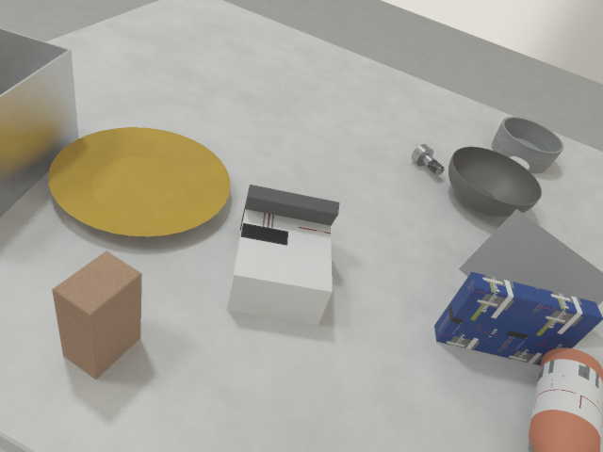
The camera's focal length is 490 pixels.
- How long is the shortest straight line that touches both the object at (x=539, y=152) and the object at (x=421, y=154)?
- approximately 5.8 inches
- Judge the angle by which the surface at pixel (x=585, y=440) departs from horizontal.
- approximately 29°
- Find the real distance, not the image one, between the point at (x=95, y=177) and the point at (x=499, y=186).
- approximately 21.2 inches
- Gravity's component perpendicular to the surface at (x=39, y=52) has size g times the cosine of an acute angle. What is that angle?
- approximately 90°
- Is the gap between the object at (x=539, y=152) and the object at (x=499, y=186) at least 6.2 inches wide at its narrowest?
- no
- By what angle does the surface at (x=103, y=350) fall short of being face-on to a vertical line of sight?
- approximately 90°
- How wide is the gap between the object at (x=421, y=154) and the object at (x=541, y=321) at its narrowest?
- approximately 10.4 inches
